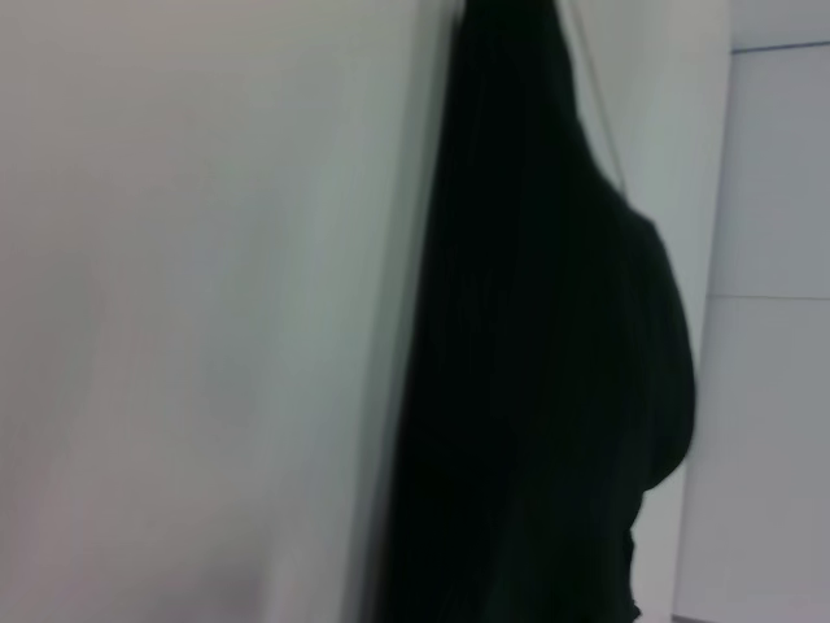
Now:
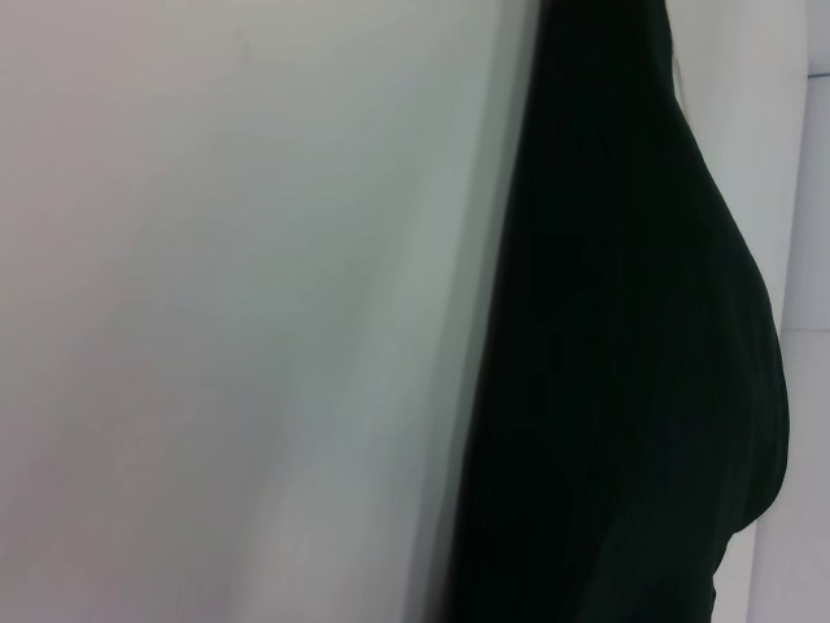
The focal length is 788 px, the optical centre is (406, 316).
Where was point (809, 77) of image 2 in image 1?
[733, 53]
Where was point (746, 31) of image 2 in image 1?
[665, 22]
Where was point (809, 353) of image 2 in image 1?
[731, 318]
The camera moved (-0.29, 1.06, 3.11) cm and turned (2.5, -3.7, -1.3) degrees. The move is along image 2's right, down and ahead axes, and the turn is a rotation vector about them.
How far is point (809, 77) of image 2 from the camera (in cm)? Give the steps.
Match in image 1: (733, 53)
Lens distortion: small
Without the rotation = (733, 53) rotated by (-2.5, 3.7, 1.3) degrees = (795, 92)
Shift in y = 92 - 77 = 15 px
Pixels from centre = 92 - 316 = -224 px
Depth = (focal length * move down - pixels from centre * move ahead) / shift = (788 * 1.06 - (-224) * 3.11) / 15 = (835.28 - (-696.64)) / 15 = 1531.92 / 15 = 102.1 cm
